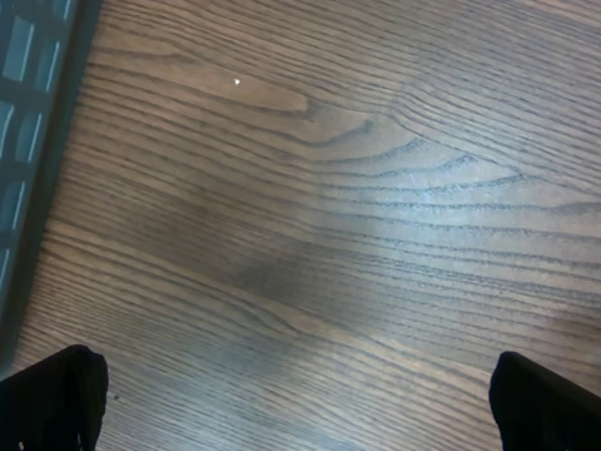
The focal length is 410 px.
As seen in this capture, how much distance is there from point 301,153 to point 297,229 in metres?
0.046

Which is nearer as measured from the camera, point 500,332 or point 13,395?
point 13,395

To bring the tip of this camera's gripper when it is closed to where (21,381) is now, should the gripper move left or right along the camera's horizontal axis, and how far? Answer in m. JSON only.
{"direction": "left", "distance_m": 0.048}

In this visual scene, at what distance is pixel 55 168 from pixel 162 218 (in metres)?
0.072

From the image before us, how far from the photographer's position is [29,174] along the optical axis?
0.209 m

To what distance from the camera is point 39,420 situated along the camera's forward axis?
0.243 ft

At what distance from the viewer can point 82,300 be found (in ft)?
0.847

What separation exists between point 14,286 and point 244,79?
0.606ft

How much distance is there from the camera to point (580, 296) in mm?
243

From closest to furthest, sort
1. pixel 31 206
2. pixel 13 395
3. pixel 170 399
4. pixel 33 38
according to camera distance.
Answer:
1. pixel 13 395
2. pixel 33 38
3. pixel 31 206
4. pixel 170 399

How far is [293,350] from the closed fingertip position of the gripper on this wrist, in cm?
16.4

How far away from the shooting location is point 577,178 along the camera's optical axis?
23.8 cm

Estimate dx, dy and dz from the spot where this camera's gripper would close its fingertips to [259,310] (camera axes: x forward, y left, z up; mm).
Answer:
(158, 23, -19)

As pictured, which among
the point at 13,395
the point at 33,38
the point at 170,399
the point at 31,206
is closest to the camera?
the point at 13,395

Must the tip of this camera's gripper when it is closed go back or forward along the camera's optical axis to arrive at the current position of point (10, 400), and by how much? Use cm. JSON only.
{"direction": "back", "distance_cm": 2.8}

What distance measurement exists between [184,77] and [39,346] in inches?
7.79

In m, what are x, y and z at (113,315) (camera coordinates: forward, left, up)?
(0.258, 0.120, -0.057)

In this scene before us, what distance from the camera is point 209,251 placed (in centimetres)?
25.2

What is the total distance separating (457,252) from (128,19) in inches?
9.59

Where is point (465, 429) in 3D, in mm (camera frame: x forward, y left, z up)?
(252, -102, -126)

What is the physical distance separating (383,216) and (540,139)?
101 millimetres

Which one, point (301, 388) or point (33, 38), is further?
point (301, 388)

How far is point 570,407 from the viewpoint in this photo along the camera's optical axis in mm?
71

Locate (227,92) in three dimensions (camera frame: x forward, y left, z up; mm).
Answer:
(244, 44, 80)

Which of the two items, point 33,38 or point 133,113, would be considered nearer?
point 33,38

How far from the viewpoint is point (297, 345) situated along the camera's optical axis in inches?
9.97

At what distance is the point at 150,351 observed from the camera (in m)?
0.258
